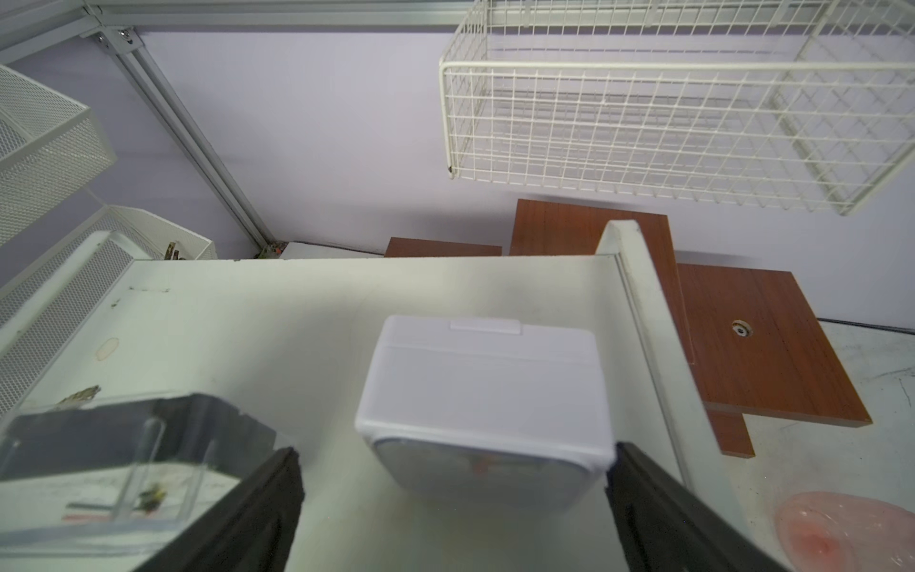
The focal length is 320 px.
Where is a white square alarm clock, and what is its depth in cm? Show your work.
Pixel: (484, 412)
Opposite edges: (361, 396), (610, 423)
Size in pixels = sqrt((610 - 361)^2 + (423 - 396)^2) = 250 px
Real size: about 5.7 cm
Distance = focal length * real size / size in pixels = 320 * 5.7 / 250 = 7.3 cm
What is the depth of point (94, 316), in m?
0.178
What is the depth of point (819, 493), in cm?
36.3
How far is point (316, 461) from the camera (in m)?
0.127
